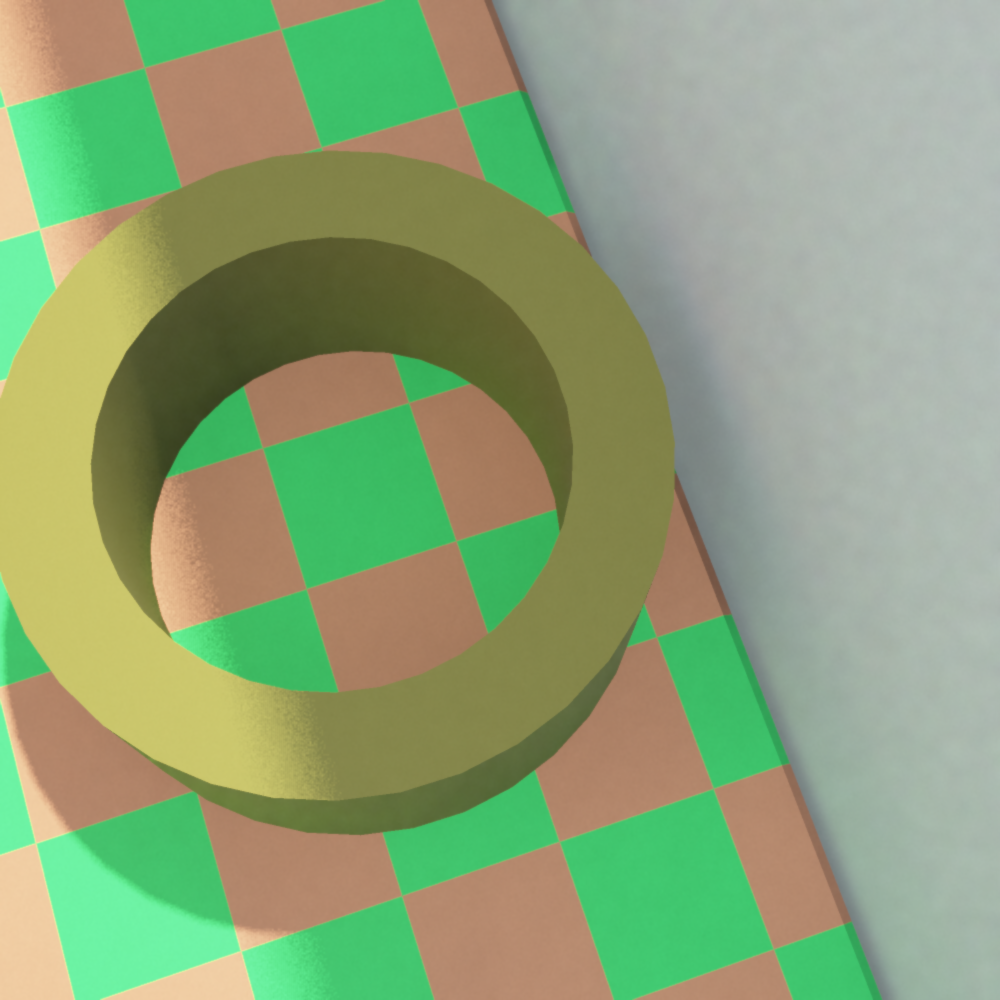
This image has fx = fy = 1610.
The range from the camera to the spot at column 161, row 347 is 27.1cm.
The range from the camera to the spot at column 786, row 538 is 25.3cm.
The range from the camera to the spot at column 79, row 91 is 32.9cm.
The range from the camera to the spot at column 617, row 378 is 25.9cm.
